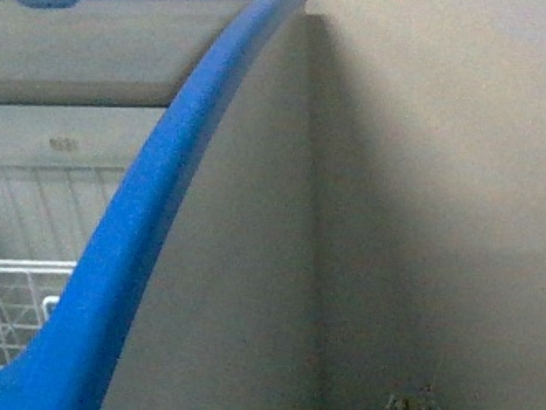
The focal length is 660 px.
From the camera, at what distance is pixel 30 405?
0.814 feet

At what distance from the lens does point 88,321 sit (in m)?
0.28

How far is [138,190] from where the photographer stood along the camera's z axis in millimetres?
342

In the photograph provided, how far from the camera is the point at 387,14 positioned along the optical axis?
680 mm

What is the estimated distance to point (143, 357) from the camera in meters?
0.30

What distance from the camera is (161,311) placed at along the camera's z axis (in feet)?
1.06

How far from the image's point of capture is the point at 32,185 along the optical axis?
0.75 m

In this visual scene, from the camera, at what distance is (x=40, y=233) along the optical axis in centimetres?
80.2

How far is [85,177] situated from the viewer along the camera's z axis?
714 millimetres

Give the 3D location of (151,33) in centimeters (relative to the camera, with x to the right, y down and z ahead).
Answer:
(-10.3, -14.6, 60.3)

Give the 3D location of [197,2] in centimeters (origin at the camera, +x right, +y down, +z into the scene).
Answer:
(-7.0, -19.5, 67.4)

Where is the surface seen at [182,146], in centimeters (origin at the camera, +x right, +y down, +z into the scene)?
(-4.8, -3.1, 37.2)
